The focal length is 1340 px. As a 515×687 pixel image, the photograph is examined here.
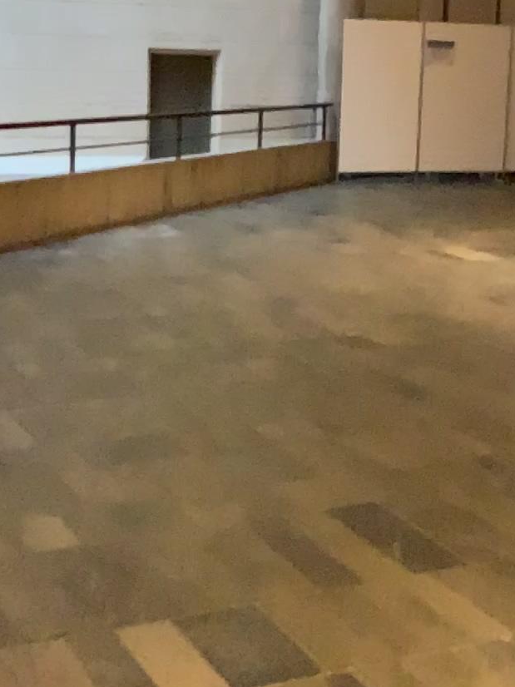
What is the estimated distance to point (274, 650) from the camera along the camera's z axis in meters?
3.54

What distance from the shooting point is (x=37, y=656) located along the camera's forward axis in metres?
3.47

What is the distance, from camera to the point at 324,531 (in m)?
4.34

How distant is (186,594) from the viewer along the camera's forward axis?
12.7ft

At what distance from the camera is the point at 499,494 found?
4701 millimetres

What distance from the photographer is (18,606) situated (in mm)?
3764
